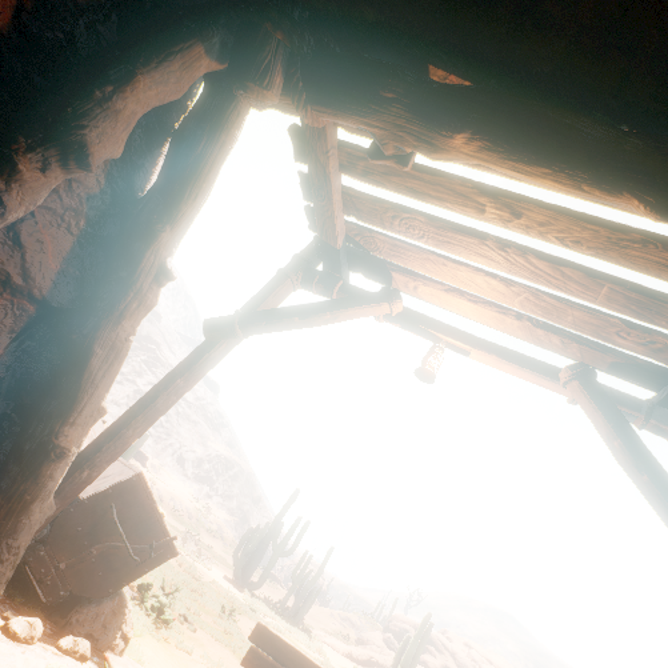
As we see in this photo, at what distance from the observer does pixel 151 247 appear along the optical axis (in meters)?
3.24

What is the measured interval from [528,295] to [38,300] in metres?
3.94

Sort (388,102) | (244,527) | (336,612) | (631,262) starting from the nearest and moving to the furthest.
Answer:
1. (388,102)
2. (631,262)
3. (336,612)
4. (244,527)

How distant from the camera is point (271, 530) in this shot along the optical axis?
74.5 ft

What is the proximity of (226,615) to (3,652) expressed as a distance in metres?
10.5

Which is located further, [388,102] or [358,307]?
[358,307]

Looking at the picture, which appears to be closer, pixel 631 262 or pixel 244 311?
pixel 631 262

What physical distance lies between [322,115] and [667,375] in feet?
12.3

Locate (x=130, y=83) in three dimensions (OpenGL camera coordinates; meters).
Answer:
(-1.15, 1.41, -2.64)

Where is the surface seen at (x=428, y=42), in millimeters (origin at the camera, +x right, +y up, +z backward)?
(590, 1770, -2742)

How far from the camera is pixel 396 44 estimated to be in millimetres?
2884

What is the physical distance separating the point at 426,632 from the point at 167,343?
192 feet

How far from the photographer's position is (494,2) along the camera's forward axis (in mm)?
2364

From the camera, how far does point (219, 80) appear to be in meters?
3.35

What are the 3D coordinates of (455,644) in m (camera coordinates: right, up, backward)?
(8.78, -22.45, -28.50)

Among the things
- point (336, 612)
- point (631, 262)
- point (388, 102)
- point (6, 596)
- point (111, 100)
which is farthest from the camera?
point (336, 612)

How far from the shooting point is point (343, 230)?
4.76 metres

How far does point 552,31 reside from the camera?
2.32 metres

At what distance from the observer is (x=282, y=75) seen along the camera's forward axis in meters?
3.04

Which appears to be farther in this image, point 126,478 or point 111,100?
point 126,478

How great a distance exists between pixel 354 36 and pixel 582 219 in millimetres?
2093

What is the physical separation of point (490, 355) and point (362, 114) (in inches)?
105

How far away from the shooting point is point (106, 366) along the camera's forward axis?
3256 mm
